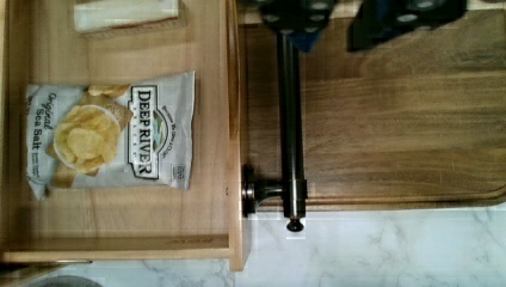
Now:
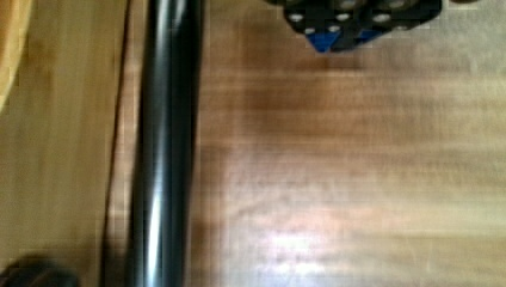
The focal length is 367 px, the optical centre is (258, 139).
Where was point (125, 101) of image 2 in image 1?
[248, 102]
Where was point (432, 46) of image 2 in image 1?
[393, 62]
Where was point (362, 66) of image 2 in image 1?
[361, 75]
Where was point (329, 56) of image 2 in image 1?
[345, 71]
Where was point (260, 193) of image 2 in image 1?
[318, 139]
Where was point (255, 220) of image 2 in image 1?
[317, 153]
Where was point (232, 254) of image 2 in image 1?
[308, 168]
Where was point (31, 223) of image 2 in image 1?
[241, 153]
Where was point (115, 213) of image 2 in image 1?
[252, 155]
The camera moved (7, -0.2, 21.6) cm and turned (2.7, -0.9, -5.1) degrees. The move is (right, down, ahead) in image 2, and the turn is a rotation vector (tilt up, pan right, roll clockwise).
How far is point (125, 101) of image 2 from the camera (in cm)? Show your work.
Same point in image 1: (248, 102)
Lens distortion: small
Without the rotation = (248, 102) rotated by (-2.7, 0.9, 5.1) degrees = (256, 119)
Parallax in x = 256 − 125 = 131 px
Pixels from centre = 256 − 258 = -2 px
Depth = (focal length × move right − pixels from centre × move ahead) / parallax = (367 × 7 − (-2) × 21.6) / 131 = (2569 − (-43.2)) / 131 = 2612.2 / 131 = 19.9 cm
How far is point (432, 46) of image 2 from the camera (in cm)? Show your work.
Same point in image 1: (393, 62)
Lens distortion: small
Without the rotation = (393, 62) rotated by (-2.7, 0.9, 5.1) degrees = (404, 92)
Parallax in y = 92 − 46 = 46 px
Pixels from centre = 92 − 139 = -47 px
Depth = (focal length × move down − pixels from centre × move ahead) / parallax = (367 × (-0.2) − (-47) × 21.6) / 46 = (-73.4 − (-1015.2)) / 46 = 941.8 / 46 = 20.5 cm
